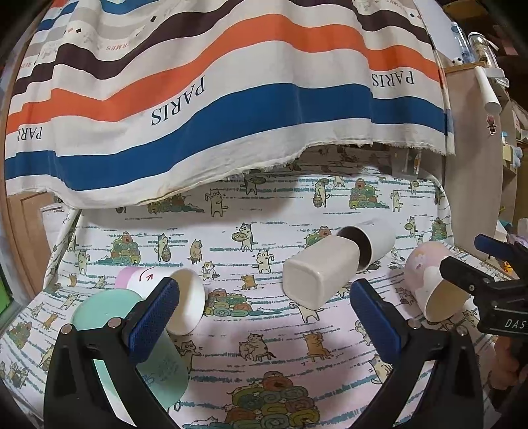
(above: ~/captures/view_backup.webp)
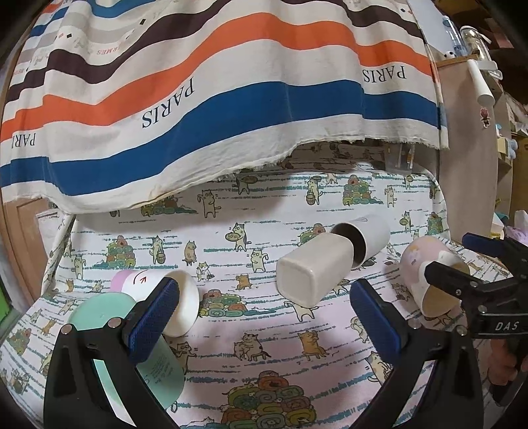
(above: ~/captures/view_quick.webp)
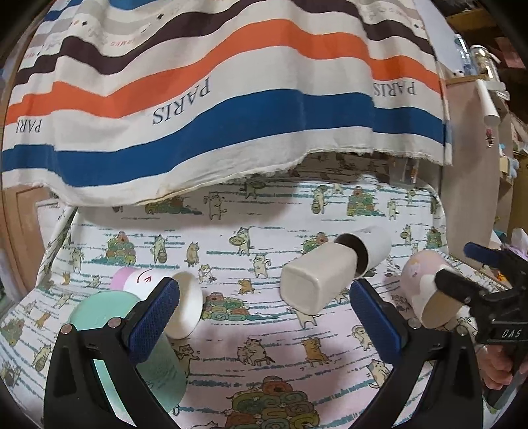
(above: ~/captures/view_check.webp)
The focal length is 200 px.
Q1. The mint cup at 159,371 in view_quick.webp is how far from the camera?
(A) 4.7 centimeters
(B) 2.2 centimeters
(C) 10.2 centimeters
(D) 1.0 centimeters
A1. C

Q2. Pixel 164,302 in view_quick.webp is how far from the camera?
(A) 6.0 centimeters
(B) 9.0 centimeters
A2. B

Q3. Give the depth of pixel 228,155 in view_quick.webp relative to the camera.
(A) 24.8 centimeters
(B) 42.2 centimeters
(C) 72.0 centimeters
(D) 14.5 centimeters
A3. A

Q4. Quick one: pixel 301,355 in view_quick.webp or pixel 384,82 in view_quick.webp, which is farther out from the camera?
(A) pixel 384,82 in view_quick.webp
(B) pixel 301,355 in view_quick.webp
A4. A

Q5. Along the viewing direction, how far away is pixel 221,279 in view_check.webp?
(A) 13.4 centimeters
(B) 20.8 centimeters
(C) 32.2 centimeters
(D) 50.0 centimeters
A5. C

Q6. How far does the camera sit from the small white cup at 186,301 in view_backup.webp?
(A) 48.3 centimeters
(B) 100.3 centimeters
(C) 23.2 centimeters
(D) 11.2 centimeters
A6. C

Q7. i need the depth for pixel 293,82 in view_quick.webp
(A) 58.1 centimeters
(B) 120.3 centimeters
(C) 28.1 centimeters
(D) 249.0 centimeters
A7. C

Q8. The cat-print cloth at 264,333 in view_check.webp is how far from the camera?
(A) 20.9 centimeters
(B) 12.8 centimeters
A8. A

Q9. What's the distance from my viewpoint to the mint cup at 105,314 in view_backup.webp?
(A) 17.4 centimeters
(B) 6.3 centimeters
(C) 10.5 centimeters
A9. C

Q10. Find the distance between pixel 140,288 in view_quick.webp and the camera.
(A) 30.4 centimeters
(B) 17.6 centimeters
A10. B

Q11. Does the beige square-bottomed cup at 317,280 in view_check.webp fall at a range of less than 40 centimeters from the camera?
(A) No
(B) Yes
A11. B

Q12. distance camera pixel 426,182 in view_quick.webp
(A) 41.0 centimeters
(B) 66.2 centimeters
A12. A

